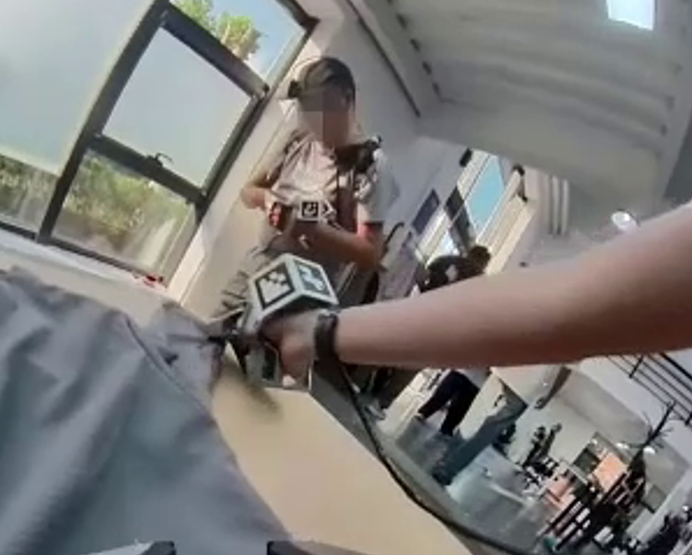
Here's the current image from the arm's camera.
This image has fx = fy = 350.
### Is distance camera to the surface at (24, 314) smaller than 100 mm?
no

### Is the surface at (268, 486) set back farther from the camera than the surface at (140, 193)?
no

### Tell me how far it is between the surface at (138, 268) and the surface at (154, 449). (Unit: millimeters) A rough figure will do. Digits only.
2292

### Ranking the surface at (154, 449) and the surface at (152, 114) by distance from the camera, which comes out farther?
surface at (152, 114)

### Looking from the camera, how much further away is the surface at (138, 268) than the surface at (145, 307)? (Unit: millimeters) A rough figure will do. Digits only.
1603

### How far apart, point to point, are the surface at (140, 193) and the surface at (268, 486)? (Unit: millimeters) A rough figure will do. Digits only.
2179

